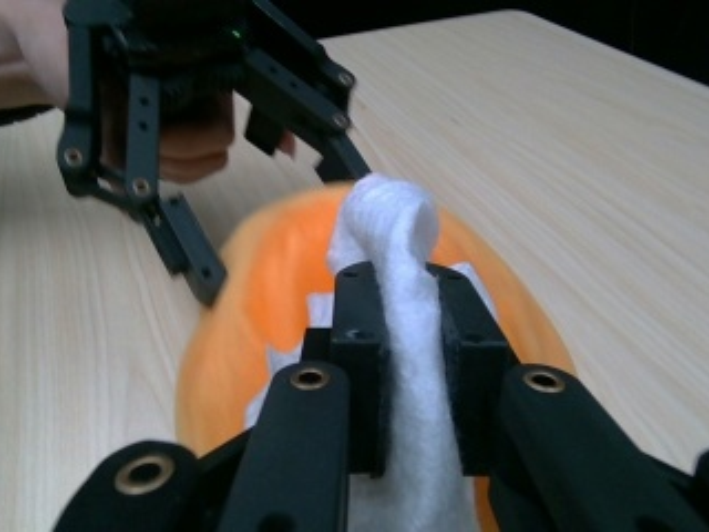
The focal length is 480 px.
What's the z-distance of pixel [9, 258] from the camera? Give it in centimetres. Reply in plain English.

From the viewpoint of this photo, pixel [9, 258] is 27.5 cm away.

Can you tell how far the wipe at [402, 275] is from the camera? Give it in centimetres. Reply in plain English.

The wipe at [402, 275] lies at roughly 9.4 cm from the camera.

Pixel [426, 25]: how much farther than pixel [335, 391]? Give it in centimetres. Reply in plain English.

The distance from the camera to pixel [426, 25] exceeds that to pixel [335, 391] by 51.6 cm.

